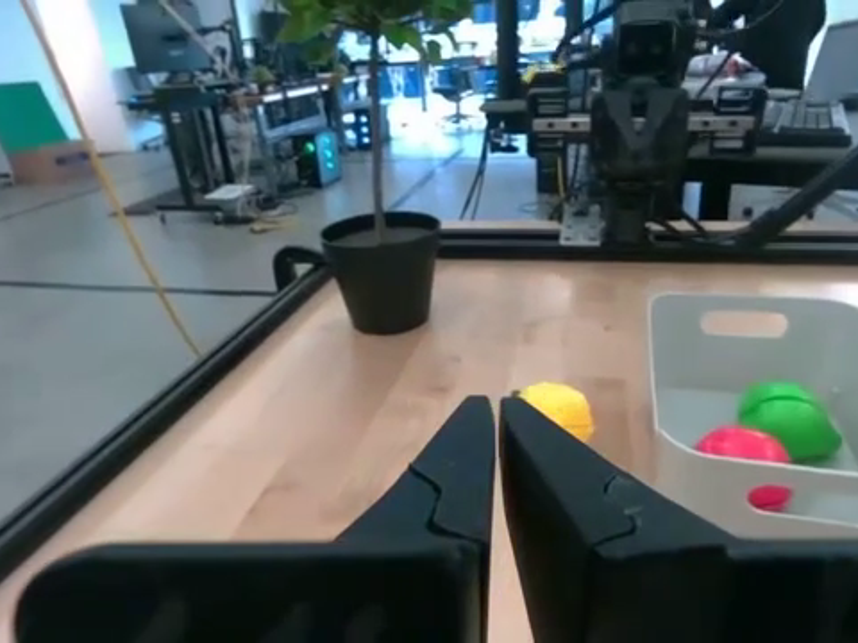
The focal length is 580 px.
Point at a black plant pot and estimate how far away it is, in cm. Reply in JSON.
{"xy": [383, 274], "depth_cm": 53.4}
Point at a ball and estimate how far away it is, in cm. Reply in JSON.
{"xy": [782, 408], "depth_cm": 34.9}
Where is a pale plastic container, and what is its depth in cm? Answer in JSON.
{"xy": [853, 363], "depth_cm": 39.2}
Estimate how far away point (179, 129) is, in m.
4.345
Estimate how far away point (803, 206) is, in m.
0.654
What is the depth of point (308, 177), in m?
5.239
